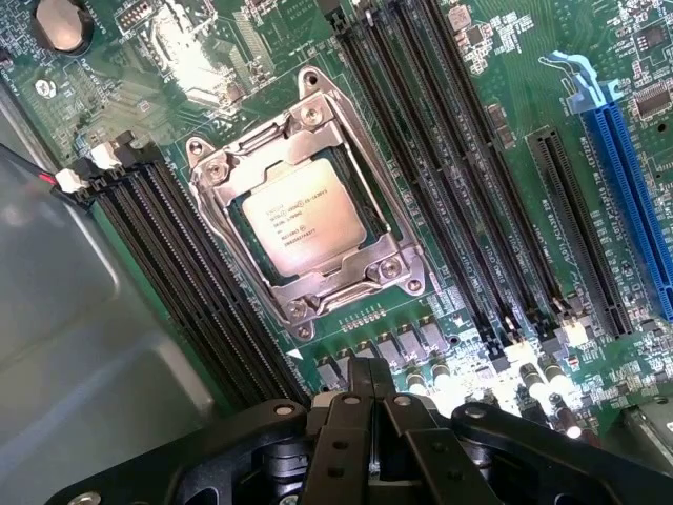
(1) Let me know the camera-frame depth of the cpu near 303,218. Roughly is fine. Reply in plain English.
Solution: From the viewpoint of this photo, the cpu near 303,218 is 171 mm away.
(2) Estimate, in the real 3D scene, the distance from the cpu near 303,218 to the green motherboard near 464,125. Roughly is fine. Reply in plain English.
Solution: The Euclidean distance from the cpu near 303,218 to the green motherboard near 464,125 measures 72 mm.
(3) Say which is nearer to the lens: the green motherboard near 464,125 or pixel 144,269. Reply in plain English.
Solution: In this photo, of the green motherboard near 464,125 and pixel 144,269, the one closer to the camera is the green motherboard near 464,125.
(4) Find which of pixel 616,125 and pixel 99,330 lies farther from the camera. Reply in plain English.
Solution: For pixel 616,125 versus pixel 99,330, the deeper object is pixel 99,330.
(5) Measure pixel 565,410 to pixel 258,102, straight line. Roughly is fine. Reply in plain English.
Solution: The estimated distance from pixel 258,102 to pixel 565,410 is 193 mm.
